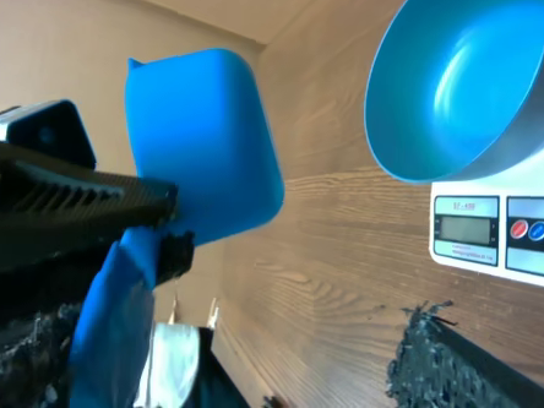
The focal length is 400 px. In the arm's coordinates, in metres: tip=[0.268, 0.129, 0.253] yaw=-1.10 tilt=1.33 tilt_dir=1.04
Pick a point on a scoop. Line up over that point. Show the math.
Scoop: at (201, 145)
Going straight down, the gripper lands: right of the image
Error right in the image ≈ -0.013 m
Error up in the image ≈ 0.060 m
Image right, in the arm's axes = (cos(yaw), sin(yaw)) = (cos(-1.10), sin(-1.10)) = (0.454, -0.891)
Image up, in the arm's axes = (-sin(yaw), cos(yaw)) = (0.891, 0.454)
Move = error right × image right + error up × image up = -0.013 × (0.454, -0.891) + 0.060 × (0.891, 0.454) = (0.048, 0.039) m
Goal = tip + move = (0.268, 0.129) + (0.048, 0.039) = (0.316, 0.168) m
Distance to move = √(0.048² + 0.039²) = 0.062 m
Already lined up (within 0.02 m)? 0.062 ≥ 0.02, so no
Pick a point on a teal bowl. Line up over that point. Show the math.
Teal bowl: at (466, 77)
Going straight down, the gripper lands: right of the image
Error right in the image ≈ -0.060 m
Error up in the image ≈ 0.236 m
Image right, in the arm's axes = (cos(yaw), sin(yaw)) = (cos(-1.10), sin(-1.10)) = (0.454, -0.891)
Image up, in the arm's axes = (-sin(yaw), cos(yaw)) = (0.891, 0.454)
Move = error right × image right + error up × image up = -0.060 × (0.454, -0.891) + 0.236 × (0.891, 0.454) = (0.183, 0.161) m
Goal = tip + move = (0.268, 0.129) + (0.183, 0.161) = (0.451, 0.290) m
Distance to move = √(0.183² + 0.161²) = 0.244 m
Already lined up (within 0.02 m)? 0.244 ≥ 0.02, so no
